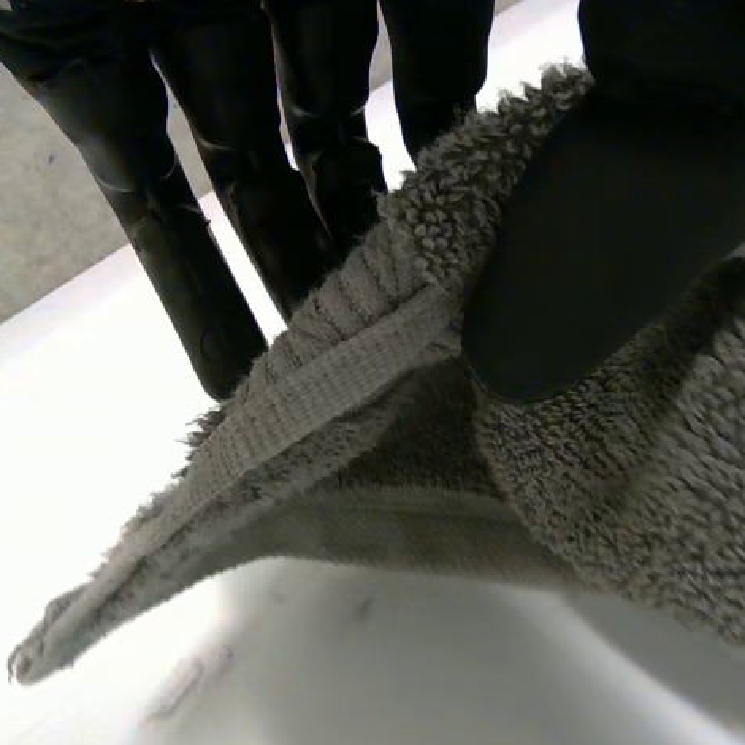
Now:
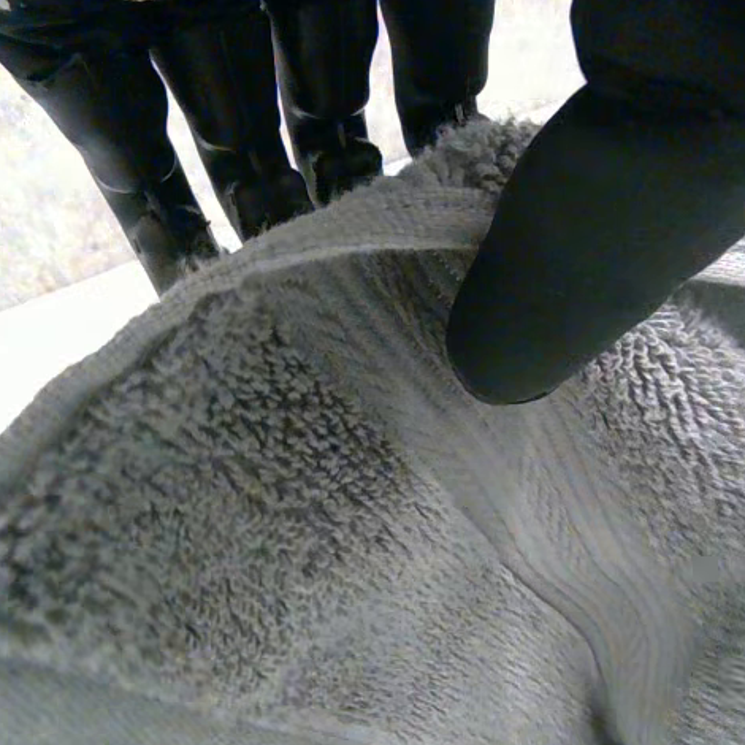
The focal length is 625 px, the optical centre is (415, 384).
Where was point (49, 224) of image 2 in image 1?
out of view
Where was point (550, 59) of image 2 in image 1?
out of view
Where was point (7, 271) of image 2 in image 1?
out of view
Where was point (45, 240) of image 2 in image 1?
out of view
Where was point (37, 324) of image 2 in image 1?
out of view
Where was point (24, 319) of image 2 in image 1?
out of view
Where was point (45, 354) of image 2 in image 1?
out of view
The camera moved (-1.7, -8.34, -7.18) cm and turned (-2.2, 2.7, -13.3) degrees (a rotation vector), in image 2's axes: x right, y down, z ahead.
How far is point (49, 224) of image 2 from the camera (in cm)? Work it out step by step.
Same point in image 1: out of view, so can't triangulate
Estimated depth ≈ 63.0 cm
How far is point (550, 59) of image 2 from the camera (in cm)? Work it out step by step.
Same point in image 1: out of view, so can't triangulate
Estimated depth ≈ 82.6 cm
